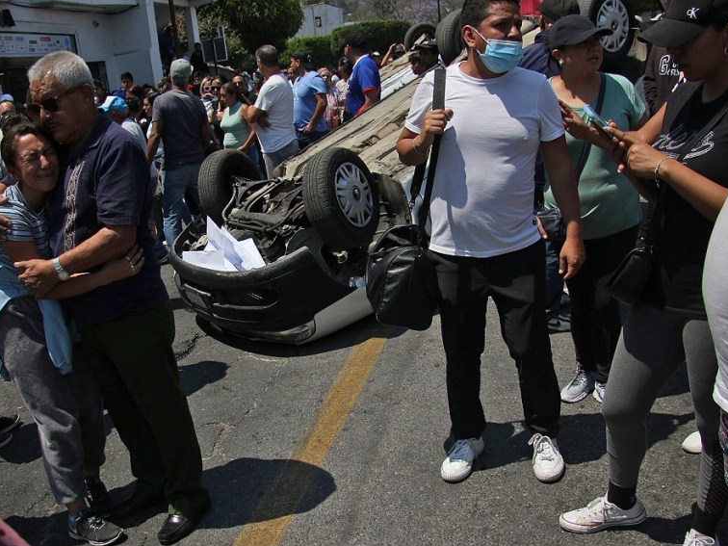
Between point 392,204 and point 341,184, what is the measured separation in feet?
2.35

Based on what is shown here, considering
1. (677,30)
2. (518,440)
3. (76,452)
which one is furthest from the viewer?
(518,440)

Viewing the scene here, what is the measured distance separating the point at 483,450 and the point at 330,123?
751 cm

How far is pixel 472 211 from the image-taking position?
2992mm

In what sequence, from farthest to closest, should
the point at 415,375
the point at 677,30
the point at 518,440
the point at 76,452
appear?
the point at 415,375, the point at 518,440, the point at 76,452, the point at 677,30

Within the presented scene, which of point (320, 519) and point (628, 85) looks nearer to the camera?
point (320, 519)

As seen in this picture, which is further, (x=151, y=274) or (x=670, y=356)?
(x=151, y=274)

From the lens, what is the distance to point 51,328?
9.22 ft

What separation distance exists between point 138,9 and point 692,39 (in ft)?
77.0

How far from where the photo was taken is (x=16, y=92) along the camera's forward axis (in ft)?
64.3

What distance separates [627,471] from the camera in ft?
8.82

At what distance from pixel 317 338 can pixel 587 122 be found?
2762mm

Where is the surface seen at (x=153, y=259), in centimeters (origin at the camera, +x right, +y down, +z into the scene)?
(-89, -6, 300)

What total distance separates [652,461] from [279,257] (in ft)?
8.55

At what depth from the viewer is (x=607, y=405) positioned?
262cm

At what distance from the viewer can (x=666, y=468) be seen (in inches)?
123

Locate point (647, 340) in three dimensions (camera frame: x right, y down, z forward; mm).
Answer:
(966, 231, 2475)

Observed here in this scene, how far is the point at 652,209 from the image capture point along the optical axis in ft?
8.19

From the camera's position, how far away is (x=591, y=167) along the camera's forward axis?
3.59 m

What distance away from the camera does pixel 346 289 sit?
16.0 feet

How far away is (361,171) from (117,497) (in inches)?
107

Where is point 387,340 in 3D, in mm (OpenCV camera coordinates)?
(160, 463, 4902)

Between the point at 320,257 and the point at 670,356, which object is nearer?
the point at 670,356
